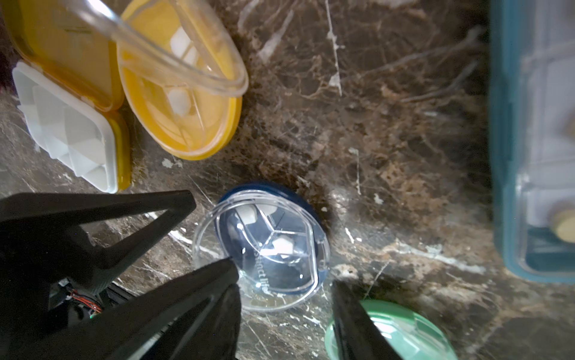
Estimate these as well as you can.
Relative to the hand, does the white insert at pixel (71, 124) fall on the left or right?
left
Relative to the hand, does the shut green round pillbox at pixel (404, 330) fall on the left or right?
right
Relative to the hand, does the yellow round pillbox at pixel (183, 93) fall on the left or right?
left
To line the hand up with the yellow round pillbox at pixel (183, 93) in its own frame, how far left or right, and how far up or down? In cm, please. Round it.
left: 6, up: 8
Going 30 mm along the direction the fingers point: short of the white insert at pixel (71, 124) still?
yes
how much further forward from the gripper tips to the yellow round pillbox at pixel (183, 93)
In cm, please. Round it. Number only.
6
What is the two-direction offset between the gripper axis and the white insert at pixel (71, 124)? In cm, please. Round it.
left: 16, up: 6
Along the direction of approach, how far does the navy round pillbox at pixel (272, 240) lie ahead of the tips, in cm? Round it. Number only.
4
